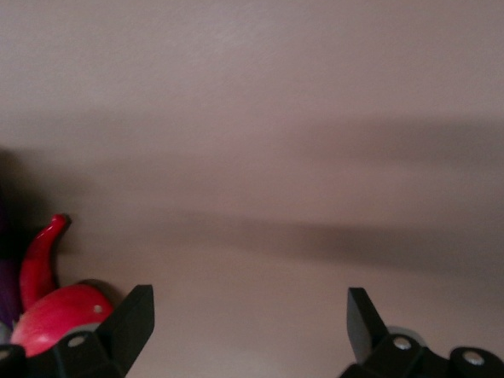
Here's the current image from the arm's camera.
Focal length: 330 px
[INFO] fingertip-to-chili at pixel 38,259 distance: 26.9 cm
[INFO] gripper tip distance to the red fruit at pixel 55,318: 21.7 cm
